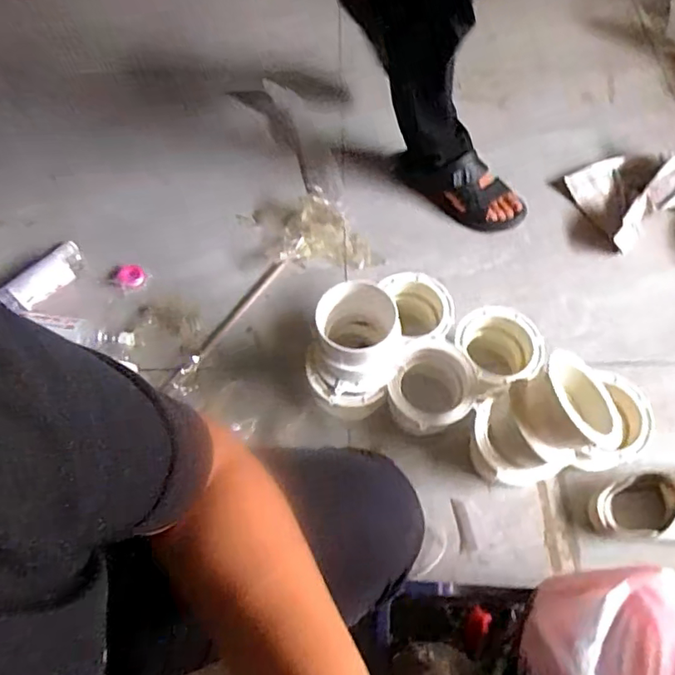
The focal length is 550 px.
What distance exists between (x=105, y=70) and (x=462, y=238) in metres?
1.02

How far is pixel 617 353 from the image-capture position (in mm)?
1004

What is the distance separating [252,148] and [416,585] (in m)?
1.03

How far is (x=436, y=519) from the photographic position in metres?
0.87

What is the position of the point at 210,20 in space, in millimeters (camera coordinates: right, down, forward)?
(-356, -891, 1531)

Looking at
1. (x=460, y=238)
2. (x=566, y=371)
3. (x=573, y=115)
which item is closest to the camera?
(x=566, y=371)

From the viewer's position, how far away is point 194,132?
4.465 ft

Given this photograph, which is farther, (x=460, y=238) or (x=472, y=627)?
(x=460, y=238)

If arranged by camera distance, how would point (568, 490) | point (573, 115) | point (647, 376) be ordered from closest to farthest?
point (568, 490) < point (647, 376) < point (573, 115)

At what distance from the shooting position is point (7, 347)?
0.29 metres

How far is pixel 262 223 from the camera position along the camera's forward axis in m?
1.12

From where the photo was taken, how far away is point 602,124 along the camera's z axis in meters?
1.31

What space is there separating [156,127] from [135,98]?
10.7cm

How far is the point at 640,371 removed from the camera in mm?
992

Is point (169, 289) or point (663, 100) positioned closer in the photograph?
point (169, 289)

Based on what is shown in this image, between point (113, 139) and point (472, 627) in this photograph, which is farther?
point (113, 139)

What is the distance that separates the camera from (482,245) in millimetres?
1111

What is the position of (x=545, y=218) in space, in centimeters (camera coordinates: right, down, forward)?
(43.8, -25.1, 114.5)

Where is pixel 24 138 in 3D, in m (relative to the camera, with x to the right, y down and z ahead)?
(-0.819, -0.521, 1.427)

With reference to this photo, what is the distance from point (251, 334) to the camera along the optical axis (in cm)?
102.1

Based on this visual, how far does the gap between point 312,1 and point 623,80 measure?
0.82 meters

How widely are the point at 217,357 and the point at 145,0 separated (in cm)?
114.8

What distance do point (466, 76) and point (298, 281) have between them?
0.69m
